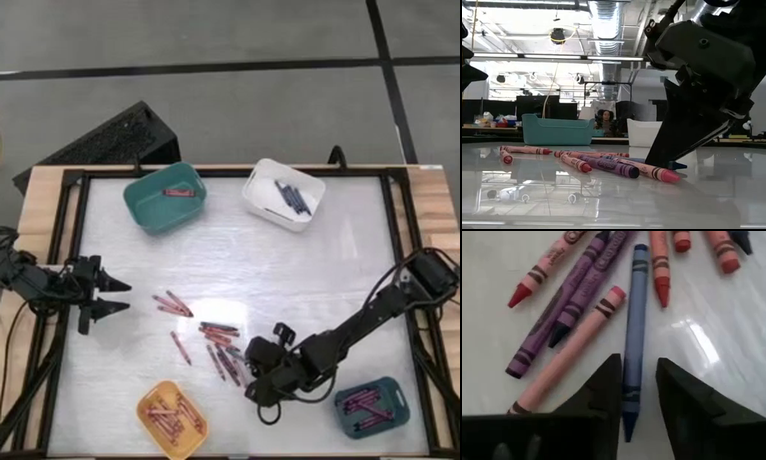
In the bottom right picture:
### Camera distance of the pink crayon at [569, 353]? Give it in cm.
The range from the camera to the pink crayon at [569, 353] is 11 centimeters.

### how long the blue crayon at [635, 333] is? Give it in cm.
At its longest, the blue crayon at [635, 333] measures roughly 9 centimeters.

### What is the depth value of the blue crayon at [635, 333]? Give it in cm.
Judging by eye, the blue crayon at [635, 333] is 11 centimeters from the camera.

